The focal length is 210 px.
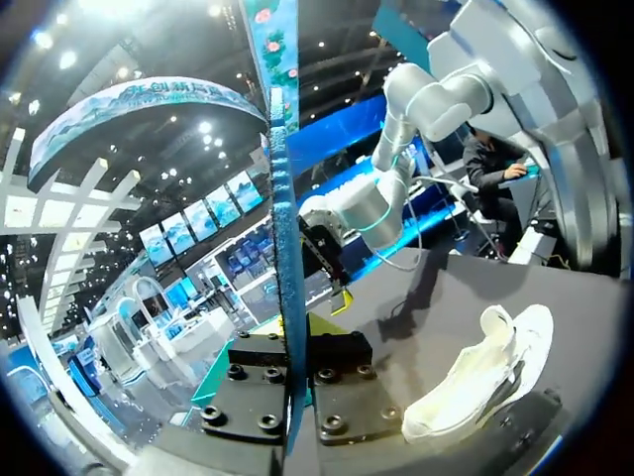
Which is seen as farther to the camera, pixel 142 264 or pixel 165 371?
pixel 142 264

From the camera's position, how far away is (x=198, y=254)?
20.695 ft

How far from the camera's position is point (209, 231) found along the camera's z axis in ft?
21.038

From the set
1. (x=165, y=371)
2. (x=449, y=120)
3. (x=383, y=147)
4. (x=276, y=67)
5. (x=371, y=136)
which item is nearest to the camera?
(x=449, y=120)

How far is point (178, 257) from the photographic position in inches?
241.49

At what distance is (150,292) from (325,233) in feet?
22.866

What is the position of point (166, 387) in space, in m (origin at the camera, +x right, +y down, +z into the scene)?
(-3.908, 4.073, 3.568)

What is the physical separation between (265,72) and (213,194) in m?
4.329

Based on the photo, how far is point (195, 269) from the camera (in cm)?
614.6

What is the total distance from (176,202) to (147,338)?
4612 millimetres

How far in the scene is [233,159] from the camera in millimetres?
6174

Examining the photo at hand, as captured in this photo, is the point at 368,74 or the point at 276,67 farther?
the point at 368,74

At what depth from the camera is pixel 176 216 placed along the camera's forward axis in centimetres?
619.3

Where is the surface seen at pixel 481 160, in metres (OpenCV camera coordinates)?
(1.174, -0.529, 1.002)

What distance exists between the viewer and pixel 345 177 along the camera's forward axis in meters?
2.452

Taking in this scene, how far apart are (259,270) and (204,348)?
9.906 ft

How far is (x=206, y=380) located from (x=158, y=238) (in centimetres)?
746.7

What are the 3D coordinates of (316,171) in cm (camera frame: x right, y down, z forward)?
(8.1, -90.1, 275.0)

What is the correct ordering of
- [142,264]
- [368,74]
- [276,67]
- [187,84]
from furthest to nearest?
1. [142,264]
2. [368,74]
3. [276,67]
4. [187,84]

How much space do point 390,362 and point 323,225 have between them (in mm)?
348

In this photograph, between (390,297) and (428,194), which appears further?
(428,194)

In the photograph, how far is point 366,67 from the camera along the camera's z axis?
188.84 inches

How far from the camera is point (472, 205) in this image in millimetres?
1445
